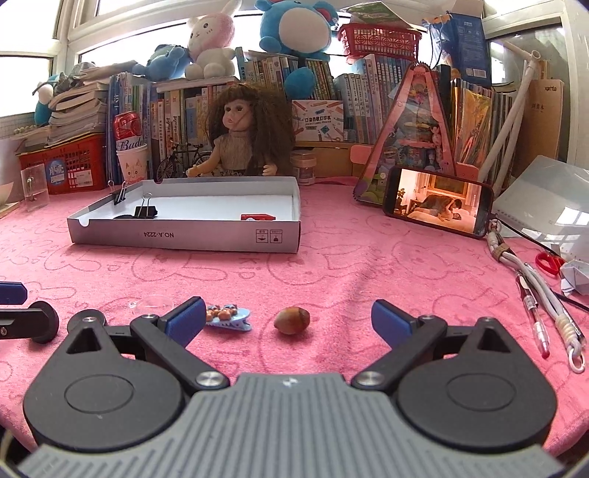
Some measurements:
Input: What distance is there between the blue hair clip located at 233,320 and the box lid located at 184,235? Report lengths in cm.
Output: 14.1 cm
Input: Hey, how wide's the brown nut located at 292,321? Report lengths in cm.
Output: 2.4 cm
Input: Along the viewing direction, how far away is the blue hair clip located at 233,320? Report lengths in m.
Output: 0.170 m
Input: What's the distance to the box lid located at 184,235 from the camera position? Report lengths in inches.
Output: 10.9 in
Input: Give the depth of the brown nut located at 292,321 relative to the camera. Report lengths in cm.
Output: 17.0 cm
